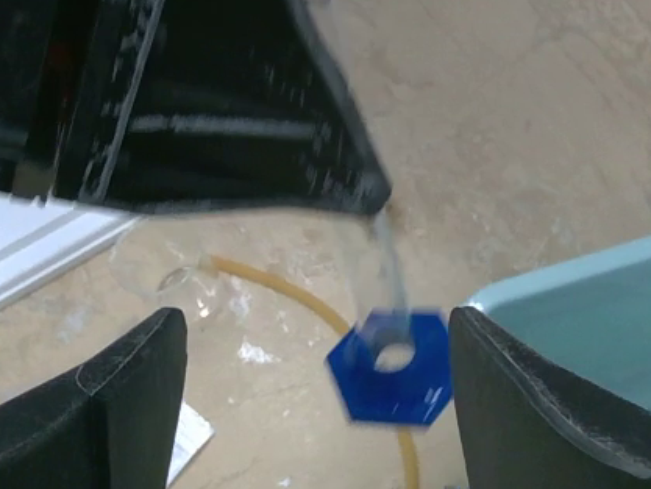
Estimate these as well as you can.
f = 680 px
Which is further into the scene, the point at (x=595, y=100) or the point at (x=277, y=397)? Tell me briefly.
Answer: The point at (x=595, y=100).
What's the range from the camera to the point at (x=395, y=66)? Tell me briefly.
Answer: Close to 55.9 cm.
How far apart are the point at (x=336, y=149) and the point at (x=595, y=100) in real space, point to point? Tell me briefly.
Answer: Straight line: 41.6 cm.
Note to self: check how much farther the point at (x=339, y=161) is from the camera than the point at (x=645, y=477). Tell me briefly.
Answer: The point at (x=339, y=161) is farther by 11.3 cm.
